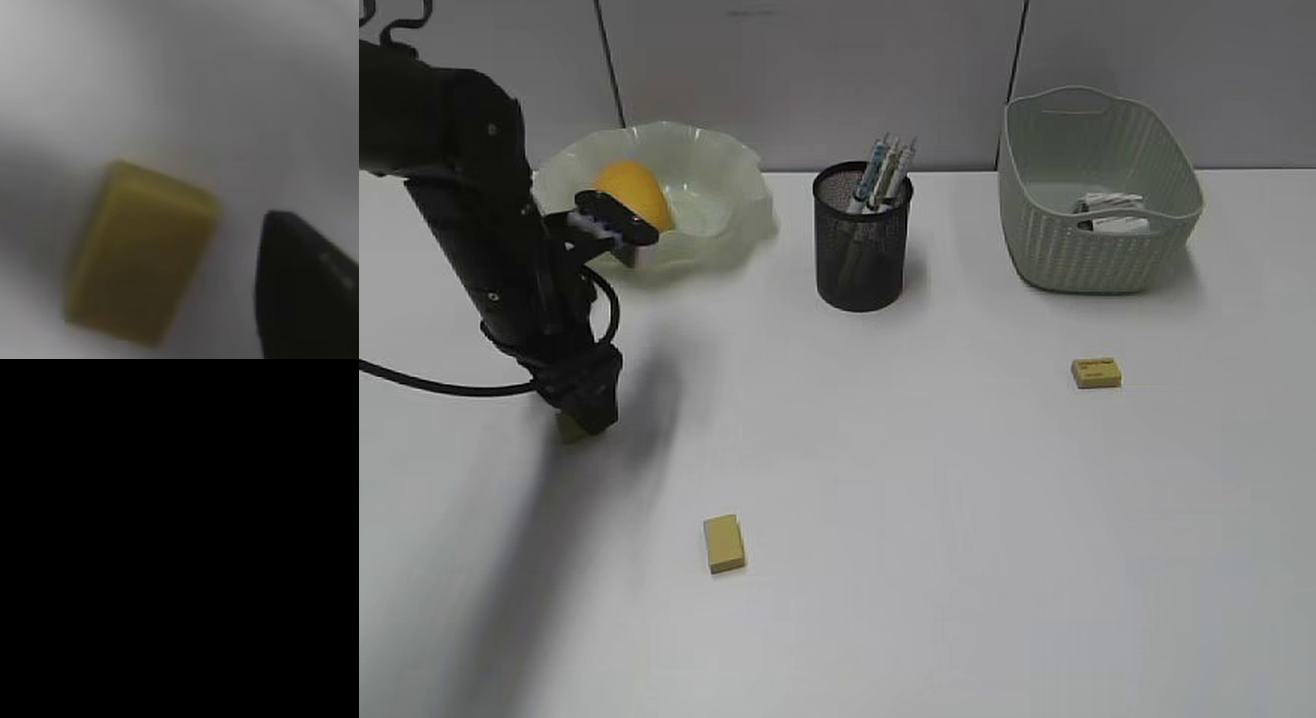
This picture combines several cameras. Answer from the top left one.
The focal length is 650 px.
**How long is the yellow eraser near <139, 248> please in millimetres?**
34

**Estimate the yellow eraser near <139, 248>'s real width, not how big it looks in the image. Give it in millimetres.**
23

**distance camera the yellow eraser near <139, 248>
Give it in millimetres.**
126

